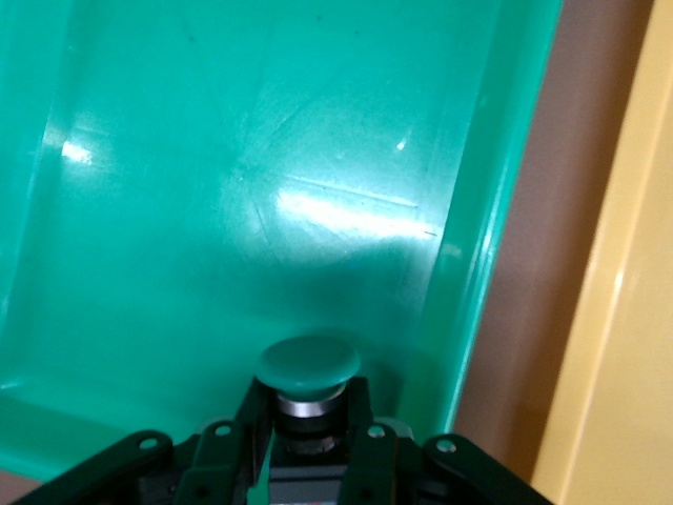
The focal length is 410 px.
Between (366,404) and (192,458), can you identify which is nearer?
(192,458)

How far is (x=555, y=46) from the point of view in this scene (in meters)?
0.19

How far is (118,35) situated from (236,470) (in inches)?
8.56

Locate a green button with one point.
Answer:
[311, 363]

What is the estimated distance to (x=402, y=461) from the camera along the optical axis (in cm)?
11.1

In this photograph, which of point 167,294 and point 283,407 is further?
point 167,294

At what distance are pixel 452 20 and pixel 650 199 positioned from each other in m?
0.13

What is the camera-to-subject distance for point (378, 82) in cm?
19.8

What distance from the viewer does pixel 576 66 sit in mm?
191

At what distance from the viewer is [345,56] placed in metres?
0.20

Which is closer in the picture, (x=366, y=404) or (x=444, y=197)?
(x=366, y=404)

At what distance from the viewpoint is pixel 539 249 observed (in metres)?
0.19

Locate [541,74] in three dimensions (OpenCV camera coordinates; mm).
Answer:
(85, -76, 169)

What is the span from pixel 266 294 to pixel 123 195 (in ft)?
0.30

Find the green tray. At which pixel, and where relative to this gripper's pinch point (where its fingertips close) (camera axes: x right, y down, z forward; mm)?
[263,159], offset (-27, -107, 39)

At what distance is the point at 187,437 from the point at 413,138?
0.19m

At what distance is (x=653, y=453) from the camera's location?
191mm

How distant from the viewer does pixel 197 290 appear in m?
0.21

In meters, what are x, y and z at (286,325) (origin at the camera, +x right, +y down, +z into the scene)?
(-0.026, 0.036, 0.204)
